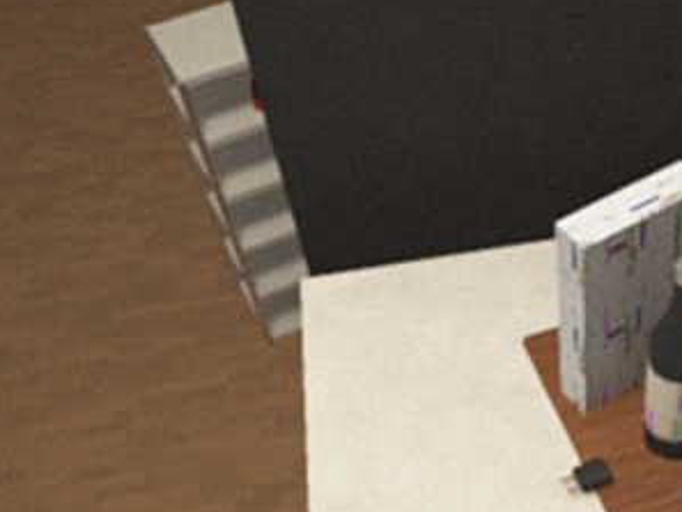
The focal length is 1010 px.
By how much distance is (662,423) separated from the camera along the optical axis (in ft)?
3.891

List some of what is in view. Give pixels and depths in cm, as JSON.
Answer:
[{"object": "bottle", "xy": [678, 370], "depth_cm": 111.3}, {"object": "box", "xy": [623, 278], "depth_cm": 117.5}]

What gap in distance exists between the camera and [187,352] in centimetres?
272.6

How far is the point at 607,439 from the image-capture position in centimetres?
126.8

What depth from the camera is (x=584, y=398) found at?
128.1 cm

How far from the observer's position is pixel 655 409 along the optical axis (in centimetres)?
118.1

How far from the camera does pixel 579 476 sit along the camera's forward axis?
47.61 inches
